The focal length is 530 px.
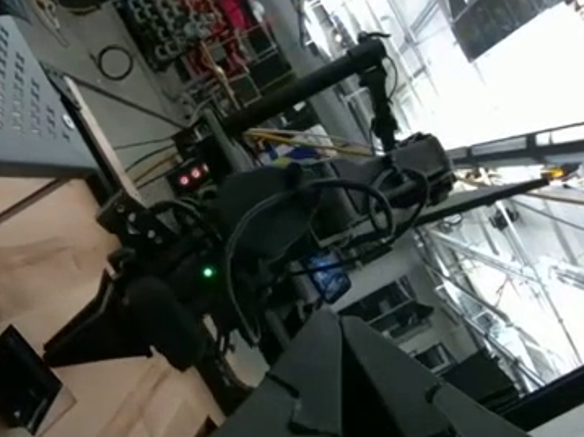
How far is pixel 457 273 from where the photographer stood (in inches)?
174.21

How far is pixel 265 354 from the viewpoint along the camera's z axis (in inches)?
41.41

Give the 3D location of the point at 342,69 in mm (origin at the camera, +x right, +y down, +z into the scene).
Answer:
(110, -325, 1165)

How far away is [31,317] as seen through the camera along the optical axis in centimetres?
43.8

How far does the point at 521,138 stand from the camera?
3.527m

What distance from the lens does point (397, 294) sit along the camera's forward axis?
4.316 meters

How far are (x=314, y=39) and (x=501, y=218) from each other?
217.0cm

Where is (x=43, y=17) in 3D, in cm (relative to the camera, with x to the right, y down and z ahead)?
(-179.3, -145.1, 386.2)

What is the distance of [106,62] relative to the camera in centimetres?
457.4

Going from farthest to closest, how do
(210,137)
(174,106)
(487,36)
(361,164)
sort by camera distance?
(174,106) → (487,36) → (210,137) → (361,164)

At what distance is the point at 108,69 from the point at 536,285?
3.978 metres

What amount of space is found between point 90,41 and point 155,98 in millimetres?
689

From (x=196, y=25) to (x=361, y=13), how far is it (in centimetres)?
138.5

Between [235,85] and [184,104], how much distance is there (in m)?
0.511

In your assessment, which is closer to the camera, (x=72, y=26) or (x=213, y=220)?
(x=213, y=220)

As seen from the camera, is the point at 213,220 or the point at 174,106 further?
the point at 174,106

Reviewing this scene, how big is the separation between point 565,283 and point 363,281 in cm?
159.8

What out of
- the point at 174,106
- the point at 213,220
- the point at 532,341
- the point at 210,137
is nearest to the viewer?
the point at 213,220

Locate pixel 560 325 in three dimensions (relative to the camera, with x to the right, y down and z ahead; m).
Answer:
(2.150, 0.860, 4.144)

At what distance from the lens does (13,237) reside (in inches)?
18.91

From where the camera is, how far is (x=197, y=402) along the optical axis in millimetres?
662

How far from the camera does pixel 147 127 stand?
4434 mm
